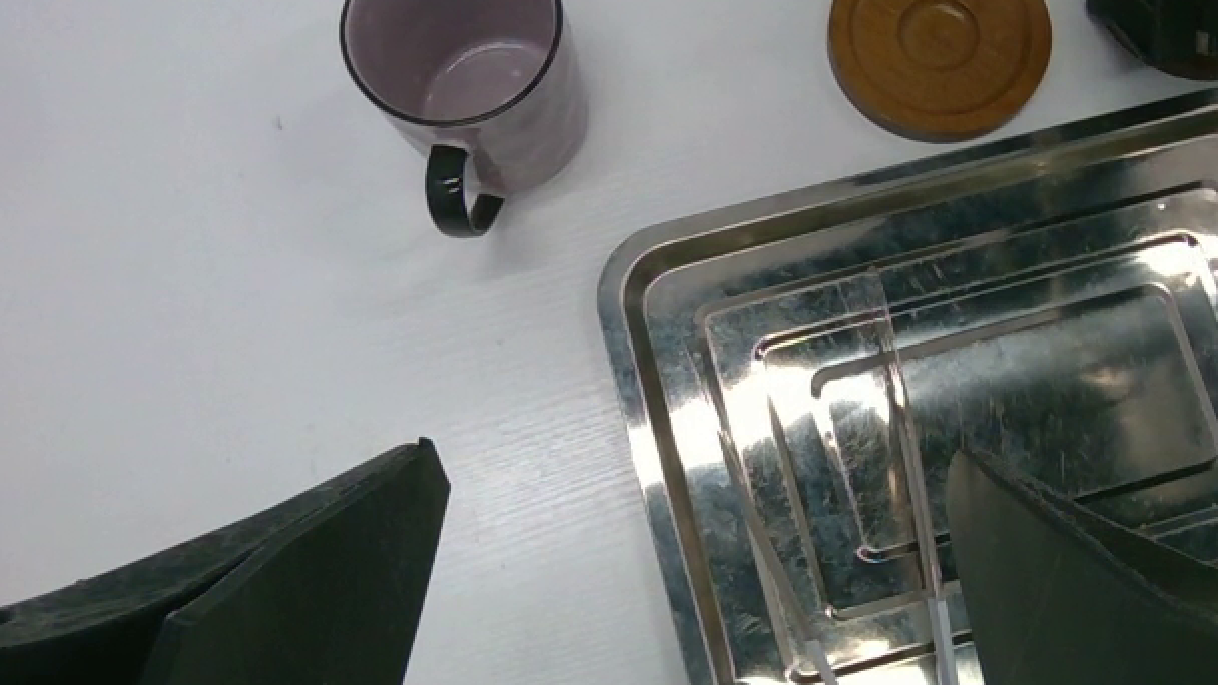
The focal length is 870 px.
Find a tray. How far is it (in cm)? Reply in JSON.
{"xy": [1104, 265], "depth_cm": 41.1}
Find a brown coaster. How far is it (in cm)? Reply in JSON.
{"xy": [940, 15], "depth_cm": 42.8}
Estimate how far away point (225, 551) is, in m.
0.095
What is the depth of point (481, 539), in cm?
39.1
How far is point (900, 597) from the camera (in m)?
0.383
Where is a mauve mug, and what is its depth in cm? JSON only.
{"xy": [455, 35], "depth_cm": 40.1}
